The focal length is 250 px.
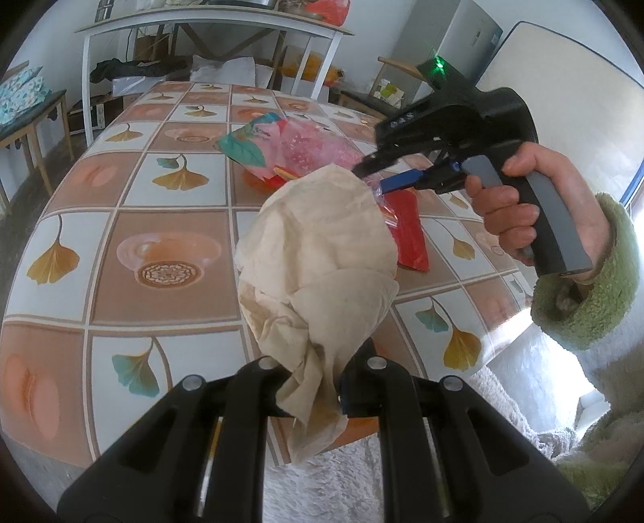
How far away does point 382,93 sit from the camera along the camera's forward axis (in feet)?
5.799

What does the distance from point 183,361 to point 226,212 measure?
11.8cm

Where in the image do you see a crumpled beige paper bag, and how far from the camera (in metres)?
(318,258), 0.094 metres

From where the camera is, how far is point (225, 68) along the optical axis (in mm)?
1019

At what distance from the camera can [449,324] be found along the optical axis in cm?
17.7

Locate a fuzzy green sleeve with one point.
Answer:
(595,293)

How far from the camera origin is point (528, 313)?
23.2 centimetres

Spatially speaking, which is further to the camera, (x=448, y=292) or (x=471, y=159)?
(x=448, y=292)

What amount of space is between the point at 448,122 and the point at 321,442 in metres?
0.209

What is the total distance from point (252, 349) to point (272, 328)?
0.045 meters

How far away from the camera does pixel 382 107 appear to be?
114.3 cm

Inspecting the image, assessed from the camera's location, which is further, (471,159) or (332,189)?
(471,159)

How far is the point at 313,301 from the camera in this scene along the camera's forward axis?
0.087 metres

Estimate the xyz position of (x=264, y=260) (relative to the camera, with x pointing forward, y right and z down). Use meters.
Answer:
(0.095, -0.023, 0.001)

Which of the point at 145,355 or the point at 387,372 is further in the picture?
the point at 145,355

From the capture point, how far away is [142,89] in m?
0.709

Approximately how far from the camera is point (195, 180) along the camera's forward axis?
0.196 metres

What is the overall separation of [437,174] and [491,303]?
14.5 centimetres

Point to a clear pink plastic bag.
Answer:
[314, 149]

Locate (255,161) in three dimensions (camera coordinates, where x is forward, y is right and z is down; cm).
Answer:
(18.5, -5.5, -7.7)

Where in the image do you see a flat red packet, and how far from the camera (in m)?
[408, 233], 0.233 m
